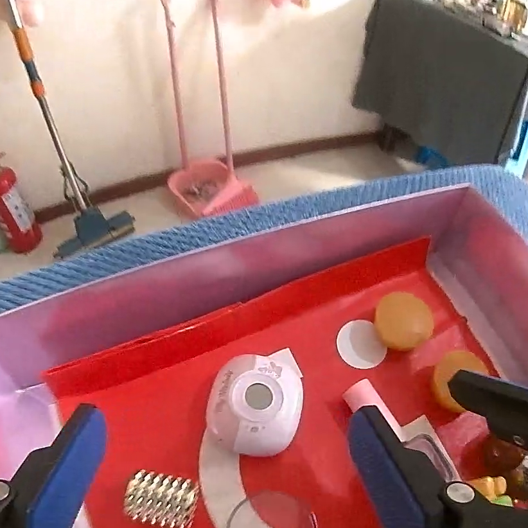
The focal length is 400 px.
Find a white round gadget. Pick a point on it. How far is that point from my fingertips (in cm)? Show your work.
Where the fingertips would meet: at (224, 411), depth: about 13.1 cm
White round gadget: at (255, 403), depth: about 18.8 cm
Forward = object depth - fingertip depth = 18.8 - 13.1 = 5.7 cm
Right of the fingertips: about 1.5 cm
Down from the fingertips: about 1.1 cm
Total distance = sqrt(forward^2 + right^2 + down^2) = sqrt(5.7^2 + 1.5^2 + 1.1^2) = 6.0 cm
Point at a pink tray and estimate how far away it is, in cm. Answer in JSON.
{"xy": [516, 304], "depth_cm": 21.1}
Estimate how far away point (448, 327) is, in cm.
23.2
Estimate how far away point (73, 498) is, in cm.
8.4
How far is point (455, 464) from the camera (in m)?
0.18
